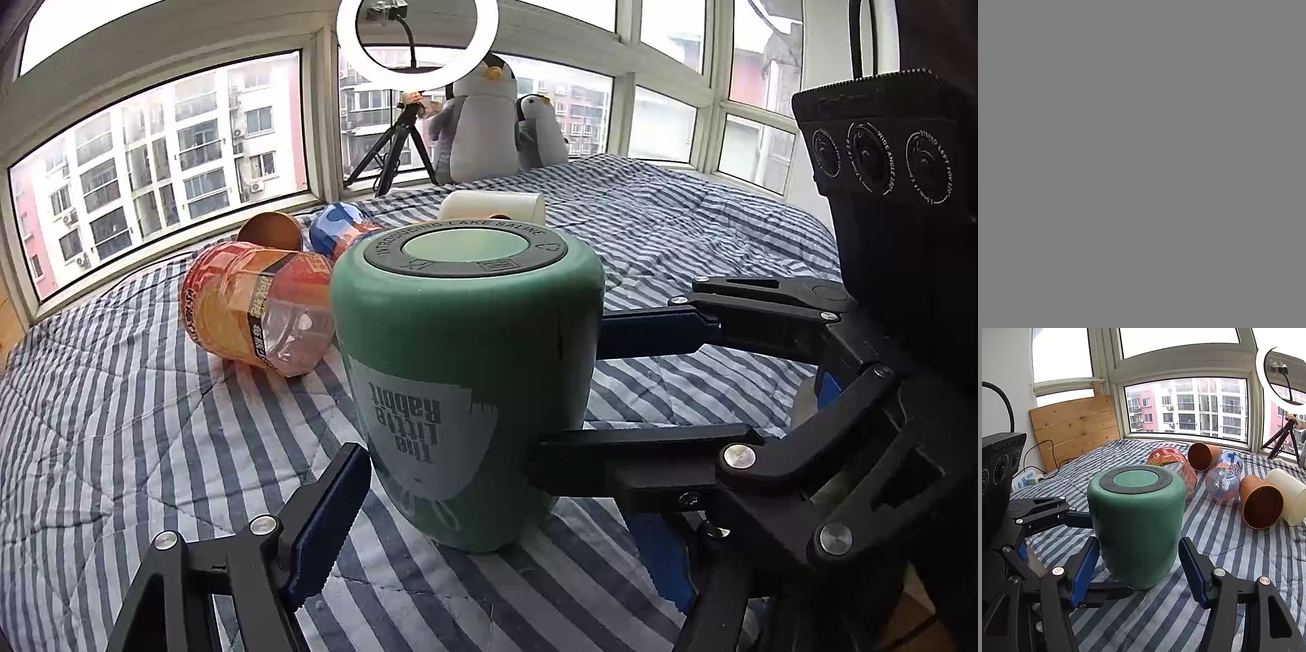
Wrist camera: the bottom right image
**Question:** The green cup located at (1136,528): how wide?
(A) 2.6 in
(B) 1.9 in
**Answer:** A

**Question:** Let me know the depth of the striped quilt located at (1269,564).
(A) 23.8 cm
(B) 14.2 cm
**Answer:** B

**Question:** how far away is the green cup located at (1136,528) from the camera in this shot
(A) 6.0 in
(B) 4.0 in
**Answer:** B

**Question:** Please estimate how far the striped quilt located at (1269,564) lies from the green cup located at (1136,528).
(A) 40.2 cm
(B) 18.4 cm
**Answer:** B

